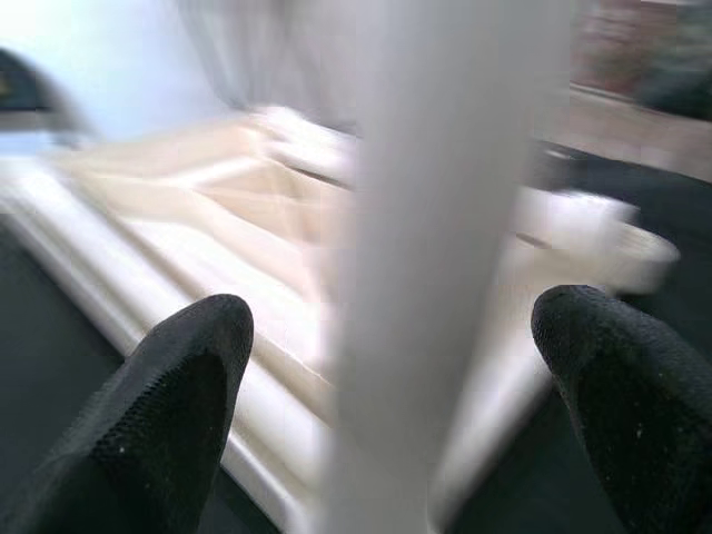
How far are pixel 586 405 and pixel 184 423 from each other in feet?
0.22

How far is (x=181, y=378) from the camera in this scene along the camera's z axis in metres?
0.07

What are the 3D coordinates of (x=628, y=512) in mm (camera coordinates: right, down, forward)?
(40, 37, 67)

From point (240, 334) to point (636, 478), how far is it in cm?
7.2

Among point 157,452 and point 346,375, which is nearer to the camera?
point 157,452

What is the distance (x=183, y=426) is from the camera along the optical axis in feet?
0.22

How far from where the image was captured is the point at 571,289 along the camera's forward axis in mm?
92

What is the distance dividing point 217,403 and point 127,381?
0.02m

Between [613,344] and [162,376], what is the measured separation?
0.07m

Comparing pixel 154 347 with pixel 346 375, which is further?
pixel 346 375

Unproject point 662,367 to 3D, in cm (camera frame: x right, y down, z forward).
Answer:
(4.4, 1.5, 6.5)

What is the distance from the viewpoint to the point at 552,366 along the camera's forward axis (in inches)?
3.64

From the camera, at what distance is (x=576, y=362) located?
0.08 m

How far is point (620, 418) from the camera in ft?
0.23

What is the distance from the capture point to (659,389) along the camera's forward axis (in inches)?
2.50

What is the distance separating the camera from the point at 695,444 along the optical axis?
0.06 m

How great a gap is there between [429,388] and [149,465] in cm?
5.5

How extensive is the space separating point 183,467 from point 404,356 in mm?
45

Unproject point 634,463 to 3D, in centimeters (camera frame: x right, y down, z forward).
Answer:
(4.1, 3.0, 6.7)

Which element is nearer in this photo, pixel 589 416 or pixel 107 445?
pixel 107 445

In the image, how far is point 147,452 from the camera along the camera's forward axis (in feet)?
0.20
